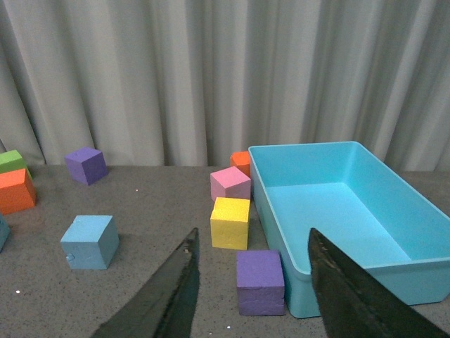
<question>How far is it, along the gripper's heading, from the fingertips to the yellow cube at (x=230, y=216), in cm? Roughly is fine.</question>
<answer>~27 centimeters.</answer>
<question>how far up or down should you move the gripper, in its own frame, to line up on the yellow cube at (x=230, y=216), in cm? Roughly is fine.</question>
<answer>21 centimeters down.</answer>
